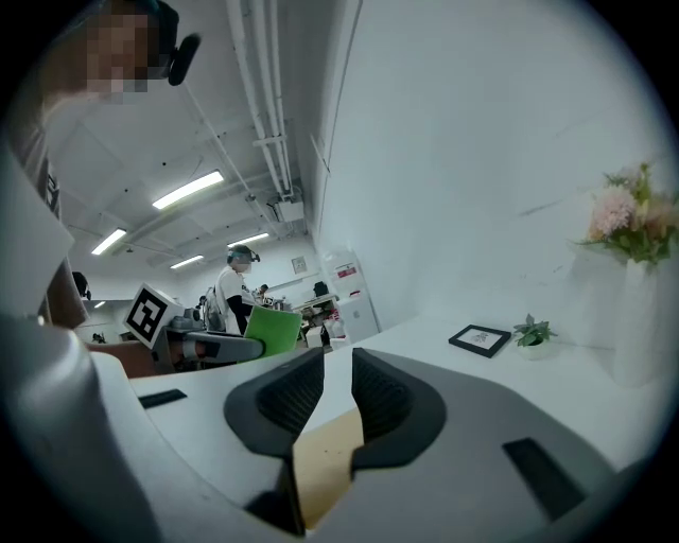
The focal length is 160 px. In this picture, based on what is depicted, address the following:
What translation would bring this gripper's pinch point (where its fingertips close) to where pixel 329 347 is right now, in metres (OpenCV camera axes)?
(-0.162, 1.421, 2.590)

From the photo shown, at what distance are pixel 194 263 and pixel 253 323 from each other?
6753 millimetres

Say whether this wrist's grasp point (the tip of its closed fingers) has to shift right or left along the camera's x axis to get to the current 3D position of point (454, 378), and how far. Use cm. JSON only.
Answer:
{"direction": "right", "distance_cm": 6.2}

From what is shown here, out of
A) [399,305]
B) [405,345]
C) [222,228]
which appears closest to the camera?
[405,345]

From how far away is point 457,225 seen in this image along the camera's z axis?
434 millimetres

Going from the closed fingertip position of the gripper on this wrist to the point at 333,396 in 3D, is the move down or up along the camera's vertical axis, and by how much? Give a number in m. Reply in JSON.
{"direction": "down", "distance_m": 0.314}

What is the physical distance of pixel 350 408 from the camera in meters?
0.312

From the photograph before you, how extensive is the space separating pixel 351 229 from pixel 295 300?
3.894 m

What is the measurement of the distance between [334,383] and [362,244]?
1.068m

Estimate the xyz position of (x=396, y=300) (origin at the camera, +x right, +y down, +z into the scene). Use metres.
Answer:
(0.375, 0.228, 0.998)

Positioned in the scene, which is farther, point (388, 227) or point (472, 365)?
point (388, 227)

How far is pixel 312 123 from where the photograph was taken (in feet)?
5.178

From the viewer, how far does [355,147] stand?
90.3 cm

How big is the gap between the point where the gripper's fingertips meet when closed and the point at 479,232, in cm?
50.5

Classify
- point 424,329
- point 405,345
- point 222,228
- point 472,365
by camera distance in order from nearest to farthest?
1. point 472,365
2. point 405,345
3. point 424,329
4. point 222,228

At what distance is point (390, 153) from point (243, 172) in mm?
3491

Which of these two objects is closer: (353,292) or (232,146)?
(353,292)

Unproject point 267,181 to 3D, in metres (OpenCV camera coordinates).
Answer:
(-1.632, -1.935, 3.263)

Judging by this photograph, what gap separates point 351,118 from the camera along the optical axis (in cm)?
80.0

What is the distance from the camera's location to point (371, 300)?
4.856 ft

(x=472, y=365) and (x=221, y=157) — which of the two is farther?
(x=221, y=157)

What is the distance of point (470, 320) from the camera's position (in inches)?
17.87

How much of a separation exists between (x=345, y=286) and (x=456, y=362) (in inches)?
48.69

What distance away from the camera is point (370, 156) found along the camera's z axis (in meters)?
0.787

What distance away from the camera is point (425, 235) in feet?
1.952

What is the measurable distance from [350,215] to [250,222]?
14.619 feet

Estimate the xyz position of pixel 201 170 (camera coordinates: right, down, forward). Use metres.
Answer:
(-2.658, -1.847, 2.231)
